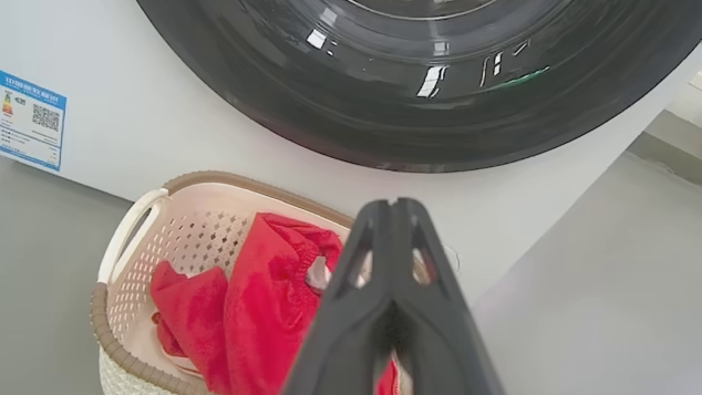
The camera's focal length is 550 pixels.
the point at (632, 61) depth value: 39.4 cm
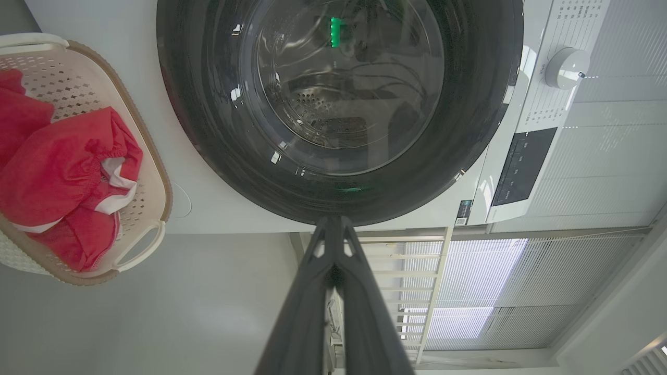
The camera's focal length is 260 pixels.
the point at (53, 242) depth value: 29.8 cm
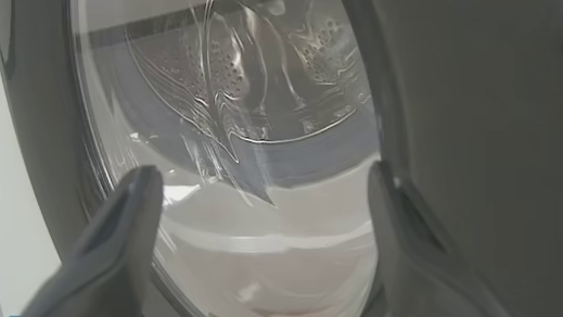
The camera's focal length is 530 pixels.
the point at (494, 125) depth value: 11.3 cm
